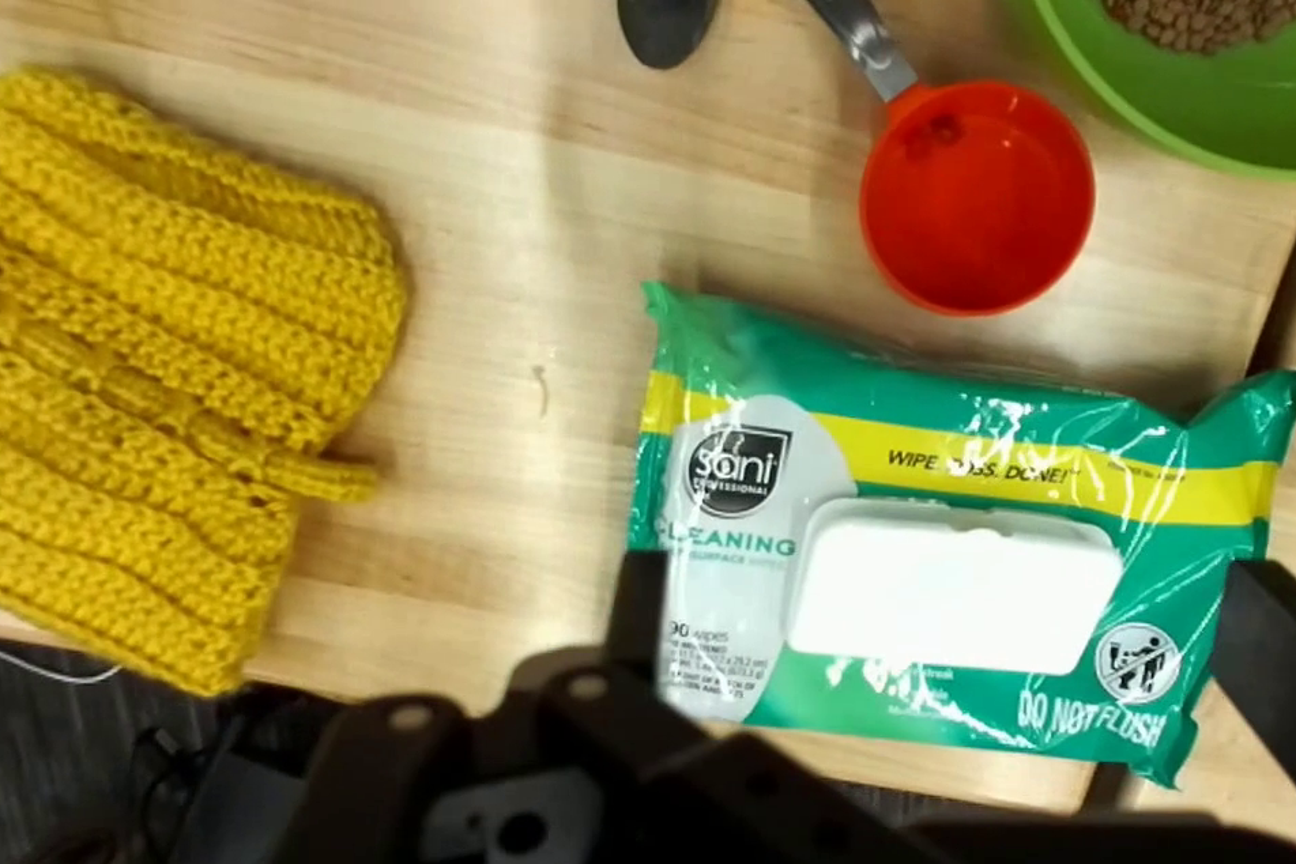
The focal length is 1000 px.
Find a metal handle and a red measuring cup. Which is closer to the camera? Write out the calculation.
Metal handle: at (869, 49), depth: about 31.3 cm
Red measuring cup: at (976, 196), depth: about 34.6 cm
Depths: 31.3 < 34.6
Answer: metal handle
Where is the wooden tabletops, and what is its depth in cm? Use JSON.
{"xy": [508, 219], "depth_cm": 35.4}
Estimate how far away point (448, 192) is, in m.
0.351
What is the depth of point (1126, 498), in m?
0.349
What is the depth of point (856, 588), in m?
0.347
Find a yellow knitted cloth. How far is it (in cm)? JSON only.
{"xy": [169, 381], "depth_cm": 35.2}
